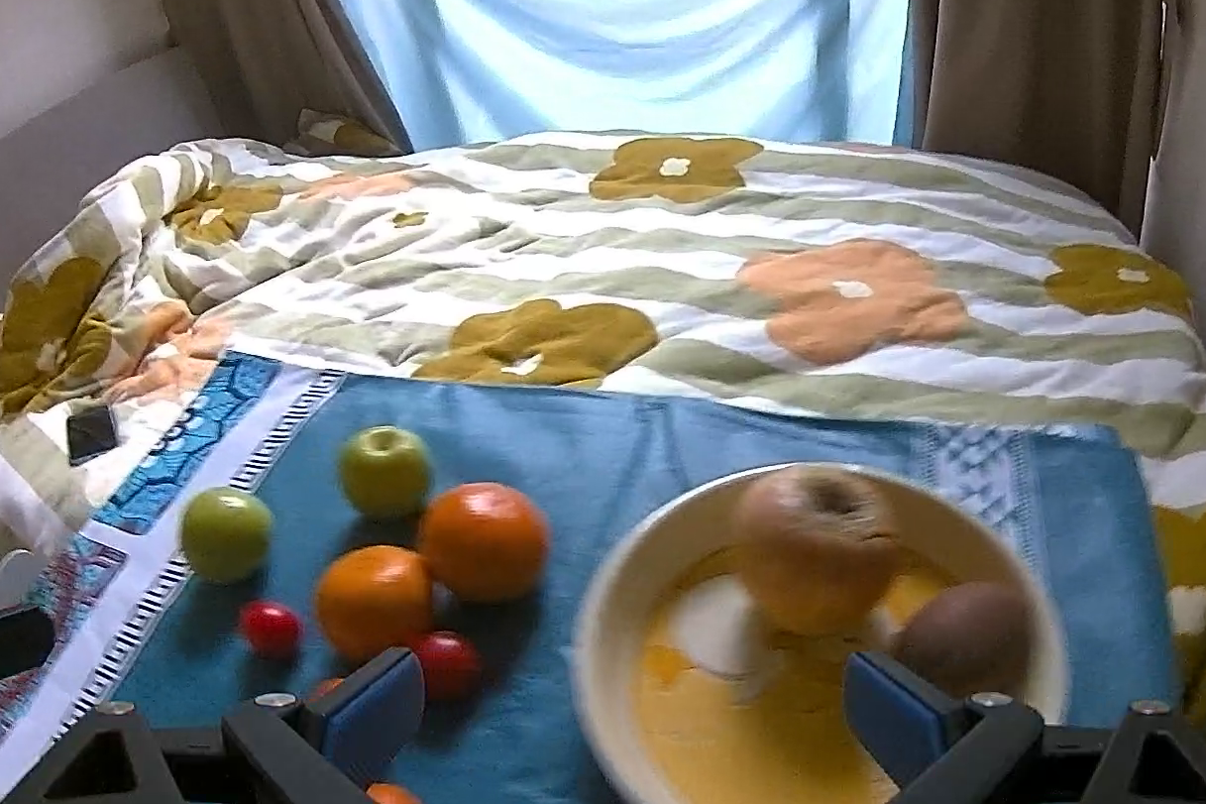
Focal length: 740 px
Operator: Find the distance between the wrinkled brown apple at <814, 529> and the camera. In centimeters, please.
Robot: 27.8
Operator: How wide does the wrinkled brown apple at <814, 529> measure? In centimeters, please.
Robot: 6.6
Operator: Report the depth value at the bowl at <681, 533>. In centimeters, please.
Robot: 34.1
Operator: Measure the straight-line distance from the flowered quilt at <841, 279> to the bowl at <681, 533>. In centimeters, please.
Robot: 64.6
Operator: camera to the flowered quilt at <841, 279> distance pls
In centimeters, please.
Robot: 87.0
